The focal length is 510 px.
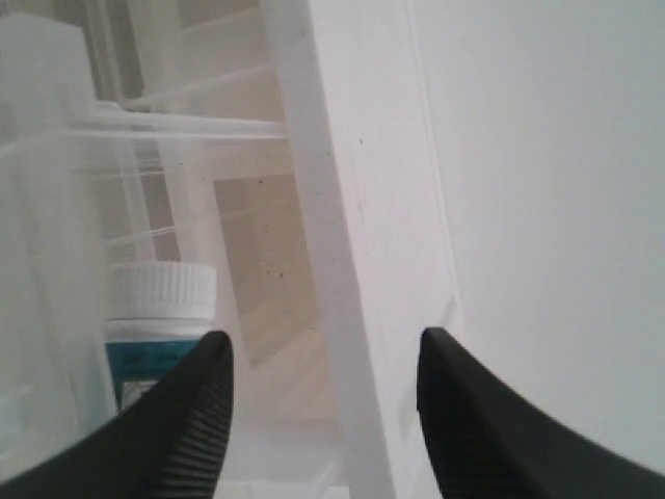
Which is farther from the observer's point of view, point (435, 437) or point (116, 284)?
point (116, 284)

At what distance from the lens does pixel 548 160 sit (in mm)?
389

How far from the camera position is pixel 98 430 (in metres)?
0.077

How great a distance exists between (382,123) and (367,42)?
41mm

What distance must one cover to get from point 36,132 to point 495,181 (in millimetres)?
350

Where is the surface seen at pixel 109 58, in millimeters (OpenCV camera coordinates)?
(-94, -72, 219)

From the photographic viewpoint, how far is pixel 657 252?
37.1 cm

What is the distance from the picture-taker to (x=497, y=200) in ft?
1.331

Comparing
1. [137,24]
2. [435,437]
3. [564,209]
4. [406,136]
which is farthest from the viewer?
[564,209]

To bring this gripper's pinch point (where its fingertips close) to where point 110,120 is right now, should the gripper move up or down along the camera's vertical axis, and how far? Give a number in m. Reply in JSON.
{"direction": "up", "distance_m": 0.058}

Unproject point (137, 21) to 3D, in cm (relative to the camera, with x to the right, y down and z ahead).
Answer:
(-8.0, -8.5, 21.3)

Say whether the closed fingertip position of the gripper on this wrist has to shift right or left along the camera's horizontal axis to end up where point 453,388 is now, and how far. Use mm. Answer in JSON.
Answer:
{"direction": "right", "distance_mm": 23}

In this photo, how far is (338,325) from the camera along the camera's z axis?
19.2 centimetres

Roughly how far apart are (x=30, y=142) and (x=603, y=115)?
1.223ft

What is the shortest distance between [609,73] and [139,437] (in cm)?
39.4

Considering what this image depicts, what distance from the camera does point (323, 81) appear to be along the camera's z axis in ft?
0.596

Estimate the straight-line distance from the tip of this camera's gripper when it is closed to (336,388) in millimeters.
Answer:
80

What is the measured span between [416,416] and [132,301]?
142 mm

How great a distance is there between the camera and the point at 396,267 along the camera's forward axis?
250 mm

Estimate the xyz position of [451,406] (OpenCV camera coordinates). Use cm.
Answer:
(2.2, 3.3, 9.6)

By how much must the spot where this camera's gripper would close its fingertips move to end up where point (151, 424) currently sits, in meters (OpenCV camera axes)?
(-0.027, -0.002, -0.042)

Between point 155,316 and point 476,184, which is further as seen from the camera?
point 476,184

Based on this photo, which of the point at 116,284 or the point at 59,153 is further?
the point at 116,284

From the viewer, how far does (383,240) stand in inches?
9.15

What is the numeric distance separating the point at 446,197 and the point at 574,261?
10.7 cm

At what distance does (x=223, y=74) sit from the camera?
201 millimetres

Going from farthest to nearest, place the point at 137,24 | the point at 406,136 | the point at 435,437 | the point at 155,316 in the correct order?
the point at 406,136, the point at 137,24, the point at 155,316, the point at 435,437
